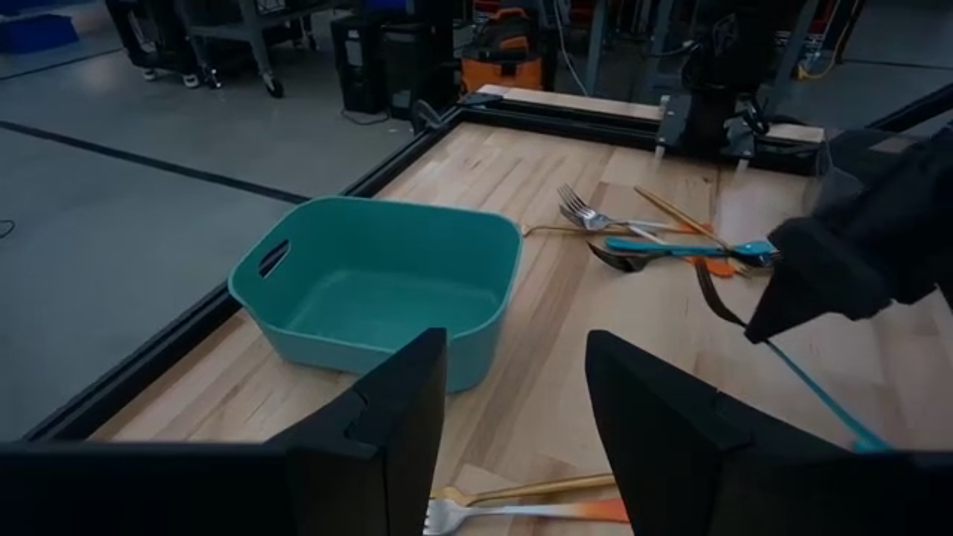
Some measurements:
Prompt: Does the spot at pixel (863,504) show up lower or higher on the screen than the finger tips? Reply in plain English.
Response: The spot at pixel (863,504) is lower in the photo.

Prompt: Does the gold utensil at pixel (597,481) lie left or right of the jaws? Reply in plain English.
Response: Right, that's it.

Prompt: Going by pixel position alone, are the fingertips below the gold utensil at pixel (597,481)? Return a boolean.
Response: False.

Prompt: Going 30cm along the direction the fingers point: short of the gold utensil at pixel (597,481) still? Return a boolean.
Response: false

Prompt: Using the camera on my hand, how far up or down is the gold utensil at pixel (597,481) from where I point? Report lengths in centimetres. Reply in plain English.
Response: It's 17.2cm down.

